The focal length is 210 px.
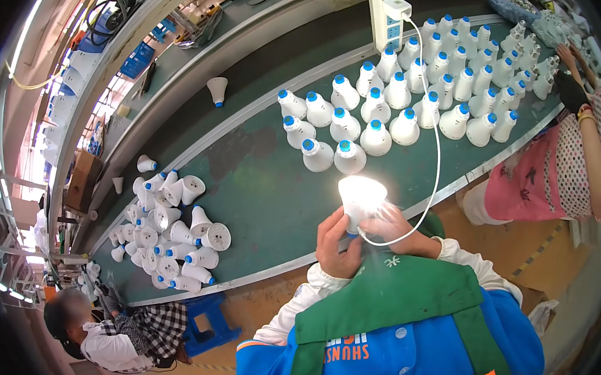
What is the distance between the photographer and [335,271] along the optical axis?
295mm

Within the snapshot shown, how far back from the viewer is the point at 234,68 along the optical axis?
1.949 ft

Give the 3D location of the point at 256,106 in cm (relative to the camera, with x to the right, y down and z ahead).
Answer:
(-11.8, -21.6, 52.7)

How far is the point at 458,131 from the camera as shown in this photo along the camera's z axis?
332 mm

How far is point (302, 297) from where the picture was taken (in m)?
0.333

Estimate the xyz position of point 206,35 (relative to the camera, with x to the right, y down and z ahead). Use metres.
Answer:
(-0.417, -0.661, 0.682)

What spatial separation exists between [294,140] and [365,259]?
277 millimetres

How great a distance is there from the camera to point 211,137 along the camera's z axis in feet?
1.861

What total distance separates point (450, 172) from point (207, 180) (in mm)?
593

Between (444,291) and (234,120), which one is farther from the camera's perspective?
(234,120)

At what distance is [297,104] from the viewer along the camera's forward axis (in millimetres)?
443

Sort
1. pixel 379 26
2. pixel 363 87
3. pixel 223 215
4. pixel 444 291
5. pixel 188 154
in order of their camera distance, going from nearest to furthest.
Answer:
pixel 444 291
pixel 379 26
pixel 363 87
pixel 223 215
pixel 188 154

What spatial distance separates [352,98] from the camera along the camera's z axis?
1.384 ft

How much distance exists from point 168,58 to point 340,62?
3.160ft

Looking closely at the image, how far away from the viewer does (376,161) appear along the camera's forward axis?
0.410m

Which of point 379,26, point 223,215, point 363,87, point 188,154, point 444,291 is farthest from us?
point 188,154

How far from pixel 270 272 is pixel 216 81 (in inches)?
21.31

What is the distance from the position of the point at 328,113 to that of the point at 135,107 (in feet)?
3.723

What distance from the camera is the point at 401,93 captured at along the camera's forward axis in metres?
0.371

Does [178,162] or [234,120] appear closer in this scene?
[234,120]

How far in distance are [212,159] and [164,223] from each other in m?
0.228

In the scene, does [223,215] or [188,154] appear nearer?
[223,215]

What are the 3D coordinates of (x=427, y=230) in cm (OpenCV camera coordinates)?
(29.5, 10.2, 42.3)
